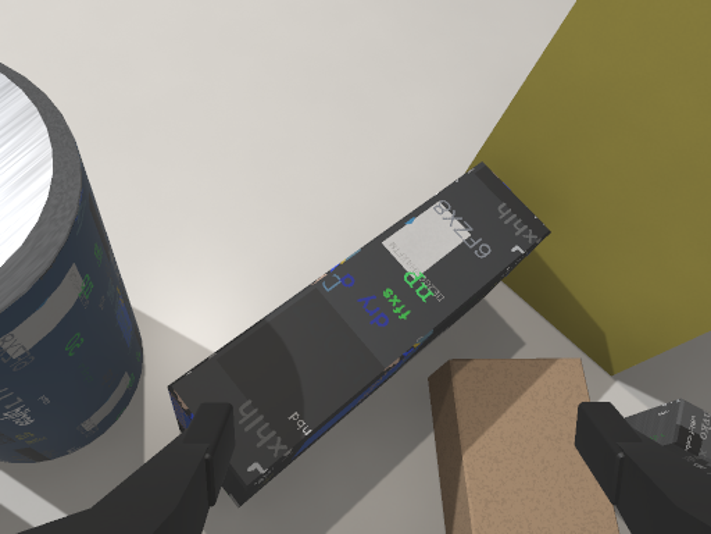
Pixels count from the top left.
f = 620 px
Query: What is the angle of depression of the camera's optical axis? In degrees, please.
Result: 63
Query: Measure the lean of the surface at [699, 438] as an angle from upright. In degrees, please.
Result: 90
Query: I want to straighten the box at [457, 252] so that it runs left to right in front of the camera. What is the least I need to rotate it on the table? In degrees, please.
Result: 41
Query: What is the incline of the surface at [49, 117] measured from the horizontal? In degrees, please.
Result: 44
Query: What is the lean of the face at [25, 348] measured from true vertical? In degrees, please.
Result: 0
